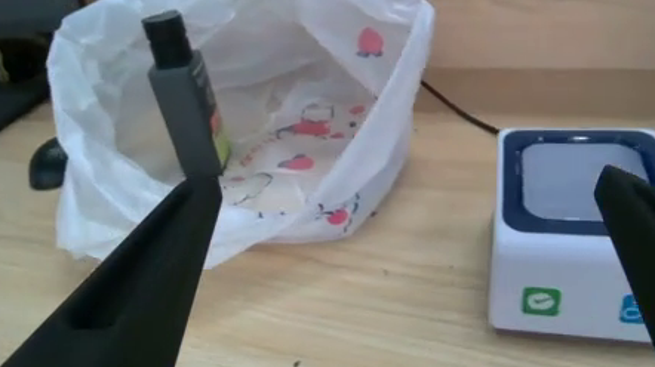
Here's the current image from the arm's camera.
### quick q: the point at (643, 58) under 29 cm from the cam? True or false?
false

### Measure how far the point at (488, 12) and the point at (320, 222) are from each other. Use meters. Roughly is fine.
0.36 m

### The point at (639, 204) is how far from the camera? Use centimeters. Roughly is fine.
10 cm

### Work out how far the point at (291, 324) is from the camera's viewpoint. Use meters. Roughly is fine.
0.28 m

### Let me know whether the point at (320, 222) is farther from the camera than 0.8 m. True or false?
false

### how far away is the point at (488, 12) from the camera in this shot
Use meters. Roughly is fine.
0.55 m

